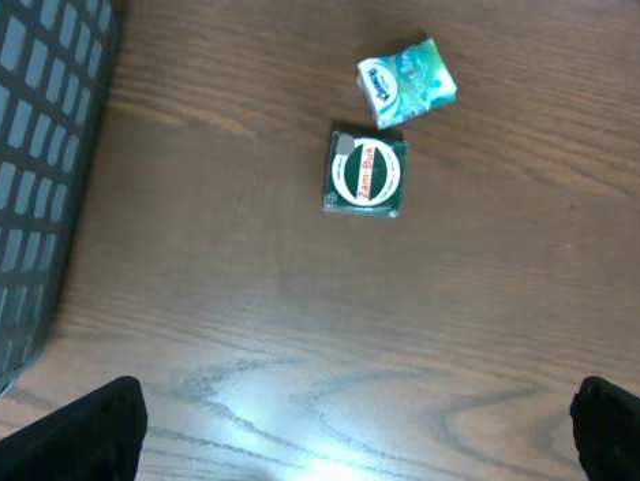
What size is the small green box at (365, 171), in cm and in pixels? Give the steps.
Actual size ≈ 6.4 cm
Edge pixels: (360, 213), (370, 136)
Apparent size = √((370 - 360)² + (213 - 136)²) = 78 px
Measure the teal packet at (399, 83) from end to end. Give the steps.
Actual size ≈ 7.0 cm
Edge pixels: (366, 98), (444, 65)
Apparent size = √((444 - 366)² + (98 - 65)²) = 85 px
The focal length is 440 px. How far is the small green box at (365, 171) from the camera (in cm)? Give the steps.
Depth = focal length × actual size / apparent size = 440 × 6.4 / 78 = 36.1 cm
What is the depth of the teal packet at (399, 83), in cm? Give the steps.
Depth = focal length × actual size / apparent size = 440 × 7.0 / 85 = 36.2 cm
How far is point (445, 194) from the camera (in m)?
0.392
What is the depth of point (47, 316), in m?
0.336
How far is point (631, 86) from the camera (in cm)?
41.7
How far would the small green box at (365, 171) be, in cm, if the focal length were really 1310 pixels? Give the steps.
Depth = focal length × actual size / apparent size = 1310 × 6.4 / 78 = 107.5 cm
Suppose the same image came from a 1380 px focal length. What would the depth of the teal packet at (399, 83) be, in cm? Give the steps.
Depth = focal length × actual size / apparent size = 1380 × 7.0 / 85 = 113.6 cm
